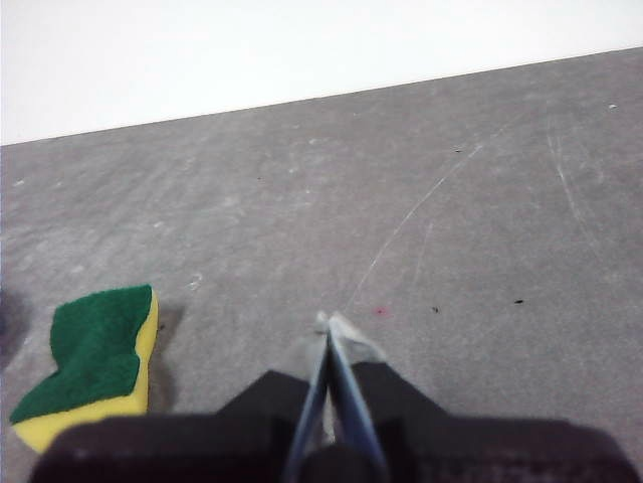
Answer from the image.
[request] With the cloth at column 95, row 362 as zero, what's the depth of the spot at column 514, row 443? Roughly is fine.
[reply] About -21 centimeters
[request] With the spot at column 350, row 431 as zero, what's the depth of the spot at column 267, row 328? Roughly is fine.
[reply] About 22 centimeters
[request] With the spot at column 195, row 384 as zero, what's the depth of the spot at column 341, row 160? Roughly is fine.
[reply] About 25 centimeters
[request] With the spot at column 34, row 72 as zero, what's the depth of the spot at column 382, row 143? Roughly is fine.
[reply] About -22 centimeters
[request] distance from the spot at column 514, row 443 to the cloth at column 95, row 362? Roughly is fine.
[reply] About 27 centimeters
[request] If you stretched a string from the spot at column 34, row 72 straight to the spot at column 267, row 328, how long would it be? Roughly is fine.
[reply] About 73 centimeters
